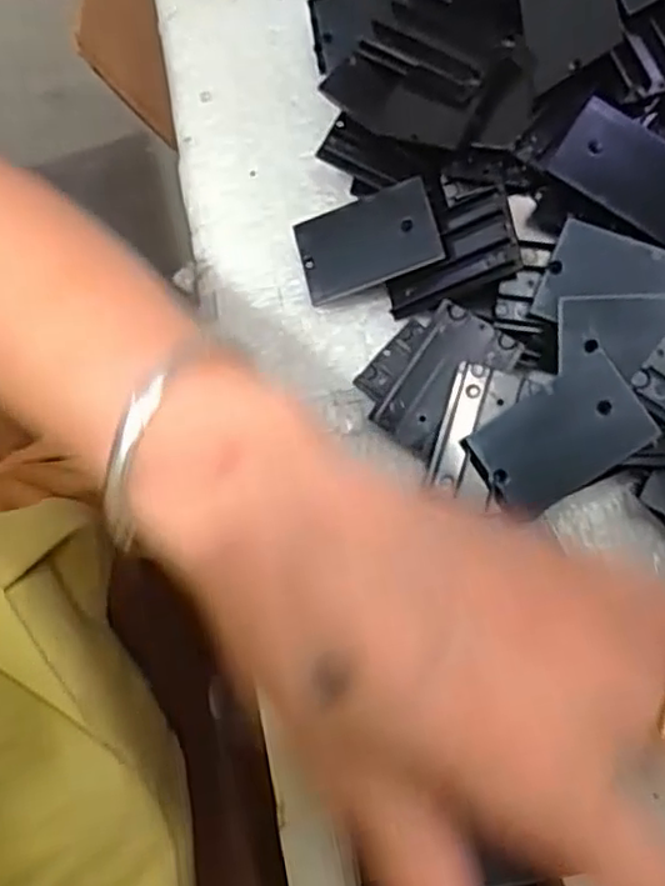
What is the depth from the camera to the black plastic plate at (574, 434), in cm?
26.4
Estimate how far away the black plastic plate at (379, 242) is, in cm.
30.2
